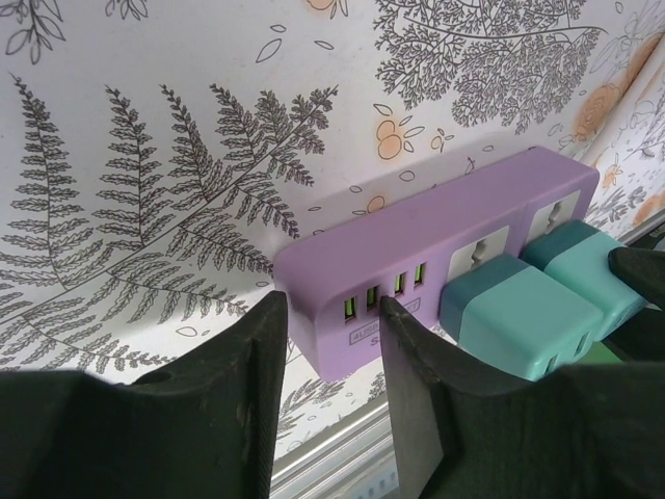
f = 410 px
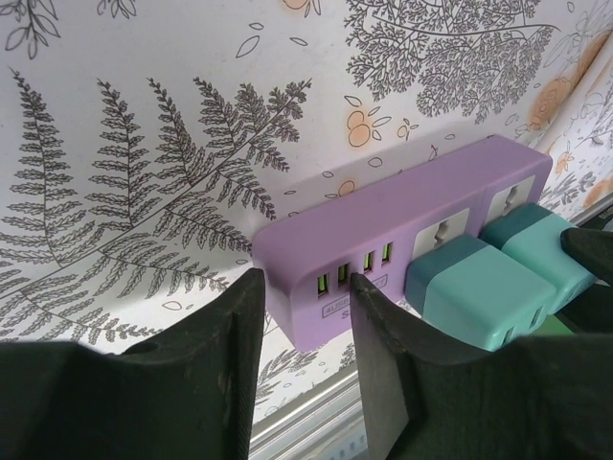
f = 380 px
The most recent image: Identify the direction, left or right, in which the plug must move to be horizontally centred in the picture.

Left

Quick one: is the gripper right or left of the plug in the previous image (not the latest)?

Left

